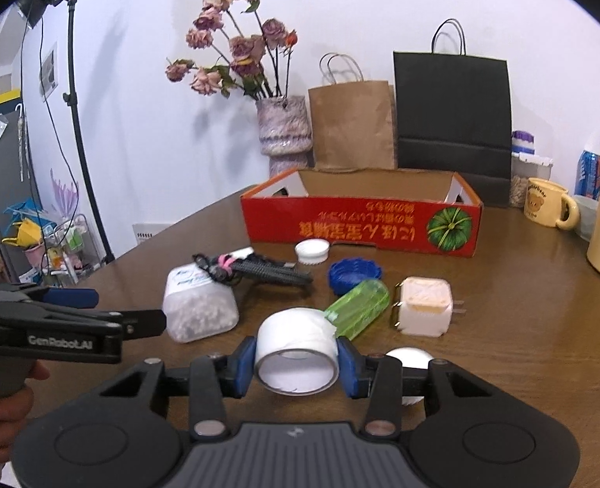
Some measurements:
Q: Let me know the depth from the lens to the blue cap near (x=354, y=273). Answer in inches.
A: 11.2
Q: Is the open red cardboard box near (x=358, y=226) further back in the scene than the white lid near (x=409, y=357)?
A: Yes
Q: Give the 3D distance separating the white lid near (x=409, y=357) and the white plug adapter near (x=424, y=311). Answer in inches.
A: 1.8
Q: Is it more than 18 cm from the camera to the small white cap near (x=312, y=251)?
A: Yes
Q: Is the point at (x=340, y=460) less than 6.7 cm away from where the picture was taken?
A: Yes
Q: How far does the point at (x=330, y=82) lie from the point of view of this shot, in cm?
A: 66.3
